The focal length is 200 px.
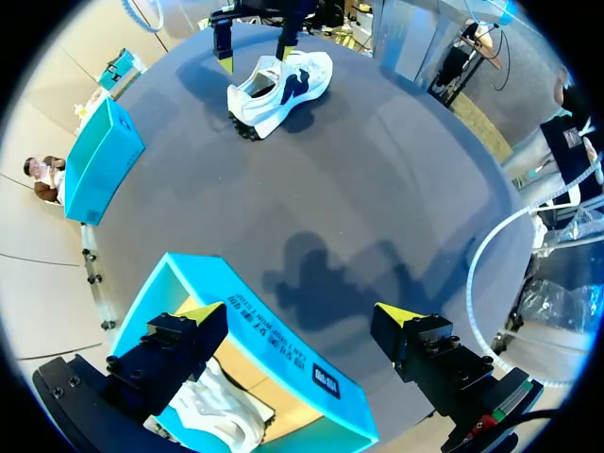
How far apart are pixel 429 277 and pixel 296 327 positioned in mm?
252

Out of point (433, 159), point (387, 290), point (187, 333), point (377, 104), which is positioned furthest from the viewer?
point (377, 104)

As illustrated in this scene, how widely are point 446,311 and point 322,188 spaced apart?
1.115 feet

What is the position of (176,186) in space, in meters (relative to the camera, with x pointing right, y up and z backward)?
(-0.268, 0.097, -0.365)

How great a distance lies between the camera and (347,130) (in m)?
0.35

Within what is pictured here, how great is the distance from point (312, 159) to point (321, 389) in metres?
0.37

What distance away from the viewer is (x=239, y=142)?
1.205 feet

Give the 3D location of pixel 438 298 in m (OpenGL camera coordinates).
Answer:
(0.256, -0.126, -0.292)

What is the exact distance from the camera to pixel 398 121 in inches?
13.82

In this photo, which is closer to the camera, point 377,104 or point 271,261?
point 271,261

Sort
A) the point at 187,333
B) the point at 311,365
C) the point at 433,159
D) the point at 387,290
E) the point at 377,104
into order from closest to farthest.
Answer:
the point at 187,333 < the point at 311,365 < the point at 387,290 < the point at 433,159 < the point at 377,104

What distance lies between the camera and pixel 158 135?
400 millimetres

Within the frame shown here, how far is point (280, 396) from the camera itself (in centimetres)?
28.0

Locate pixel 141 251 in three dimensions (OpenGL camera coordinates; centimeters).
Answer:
(-36.8, -4.7, -35.1)

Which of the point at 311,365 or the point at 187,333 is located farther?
the point at 311,365

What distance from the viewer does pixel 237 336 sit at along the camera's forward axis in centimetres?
18.1

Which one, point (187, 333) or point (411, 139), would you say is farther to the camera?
point (411, 139)

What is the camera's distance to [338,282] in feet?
1.02

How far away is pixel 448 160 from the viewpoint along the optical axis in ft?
1.08

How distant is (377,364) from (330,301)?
0.16m

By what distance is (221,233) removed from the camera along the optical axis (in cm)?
34.0

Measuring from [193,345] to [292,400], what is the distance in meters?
0.35

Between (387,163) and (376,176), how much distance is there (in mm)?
38
